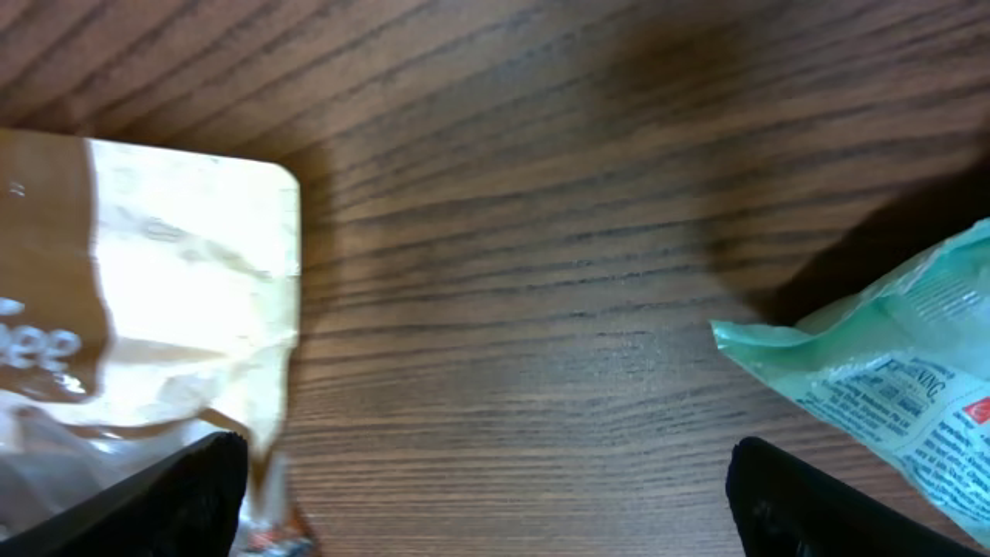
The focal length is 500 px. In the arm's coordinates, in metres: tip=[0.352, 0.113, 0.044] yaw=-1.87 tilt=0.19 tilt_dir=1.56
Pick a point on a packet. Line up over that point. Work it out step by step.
Packet: pixel (877, 362)
Where the gripper would land: (525, 318)
Error right in the picture ≈ 0.071 m
Error up in the picture ≈ 0.018 m (measured parallel to the ground, though from here the point appears below the landing spot)
Picture right, in the arm's axes = (cos(yaw), sin(yaw)) = (cos(-1.87), sin(-1.87)) = (-0.295, -0.956)
Picture up, in the arm's axes = (-sin(yaw), cos(yaw)) = (0.956, -0.295)
Move = error right * picture right + error up * picture up = 0.071 * (-0.295, -0.956) + 0.018 * (0.956, -0.295) = (-0.004, -0.073) m
New position = tip + move = (0.352, 0.113) + (-0.004, -0.073) = (0.348, 0.040) m
Length of the move = sqrt((-0.004)^2 + (-0.073)^2) = 0.073 m
Lined up to begin with (within 0.02 m)? 0.073 >= 0.02, so no
